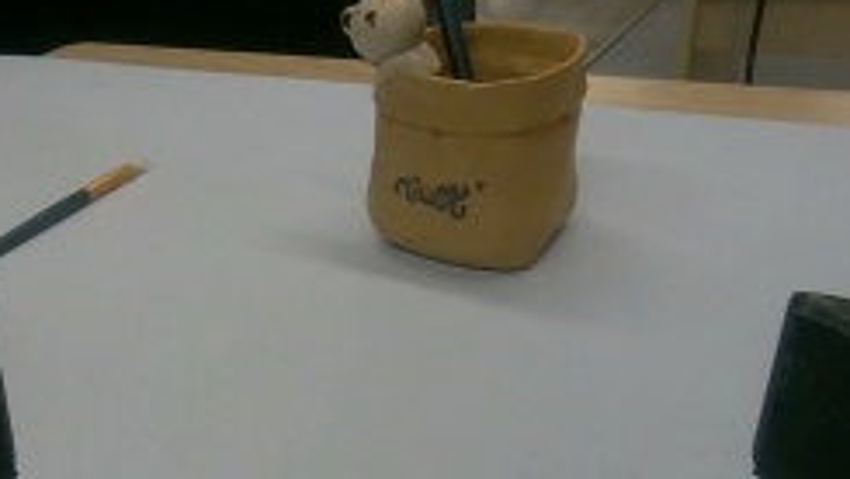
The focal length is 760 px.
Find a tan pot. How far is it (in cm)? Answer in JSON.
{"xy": [470, 203], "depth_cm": 28.3}
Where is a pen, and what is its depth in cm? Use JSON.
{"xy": [123, 175], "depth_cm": 41.7}
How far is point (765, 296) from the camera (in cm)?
25.8
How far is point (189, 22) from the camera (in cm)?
159.7
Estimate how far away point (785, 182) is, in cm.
32.1
